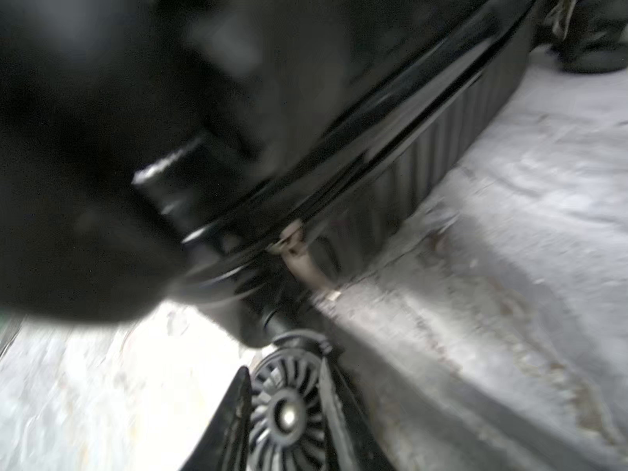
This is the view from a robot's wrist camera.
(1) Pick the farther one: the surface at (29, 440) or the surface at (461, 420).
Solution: surface at (29, 440)
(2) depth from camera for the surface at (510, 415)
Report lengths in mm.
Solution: 131
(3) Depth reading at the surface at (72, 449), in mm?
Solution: 174
